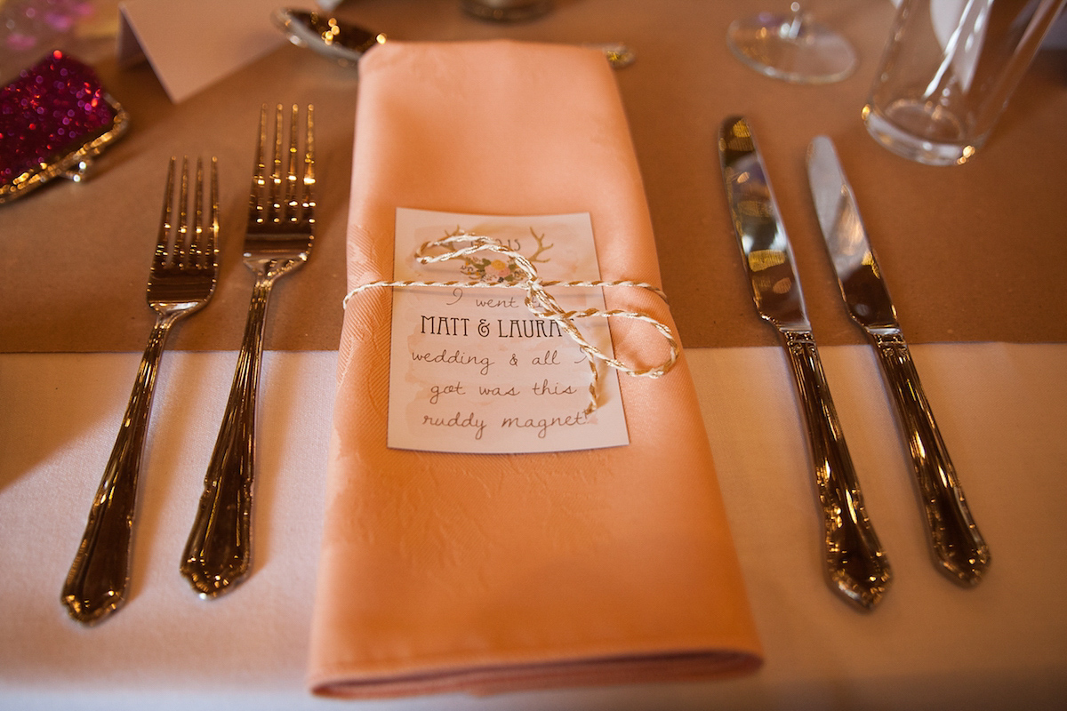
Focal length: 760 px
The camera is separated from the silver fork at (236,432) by 27.1 cm.
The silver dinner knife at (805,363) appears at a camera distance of 30.3 cm.
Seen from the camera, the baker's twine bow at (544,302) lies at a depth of 28.5 cm.
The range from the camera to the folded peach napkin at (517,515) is 24.2 cm.
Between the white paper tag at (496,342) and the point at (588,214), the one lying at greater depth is the point at (588,214).
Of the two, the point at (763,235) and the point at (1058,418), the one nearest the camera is the point at (1058,418).
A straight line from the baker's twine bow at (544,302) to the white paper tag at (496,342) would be 2.4 cm long.
